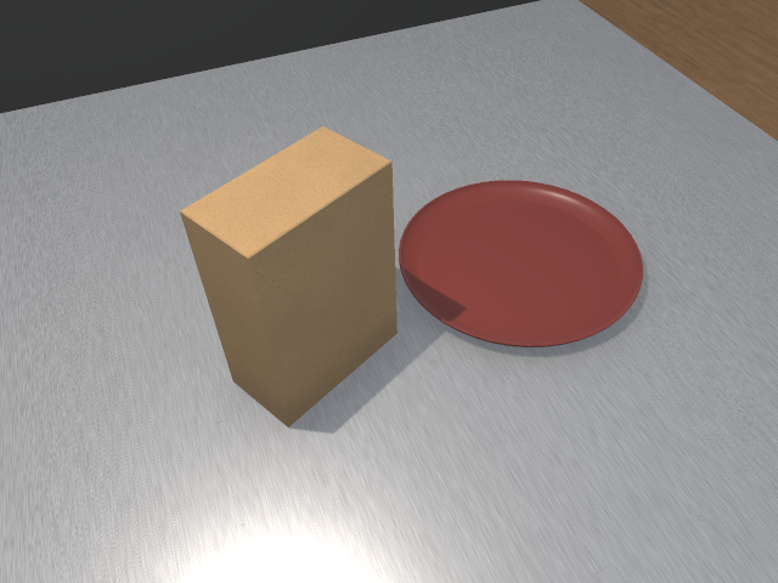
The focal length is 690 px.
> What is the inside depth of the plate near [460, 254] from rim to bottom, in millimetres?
11
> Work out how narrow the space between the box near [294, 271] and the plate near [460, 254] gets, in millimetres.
25
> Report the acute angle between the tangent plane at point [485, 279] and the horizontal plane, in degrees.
0
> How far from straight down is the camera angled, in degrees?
44
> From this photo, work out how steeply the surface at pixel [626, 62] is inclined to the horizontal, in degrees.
0
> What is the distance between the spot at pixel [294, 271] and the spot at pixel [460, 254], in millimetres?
221
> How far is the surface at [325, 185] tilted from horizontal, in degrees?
0
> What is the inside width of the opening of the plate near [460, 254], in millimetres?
192
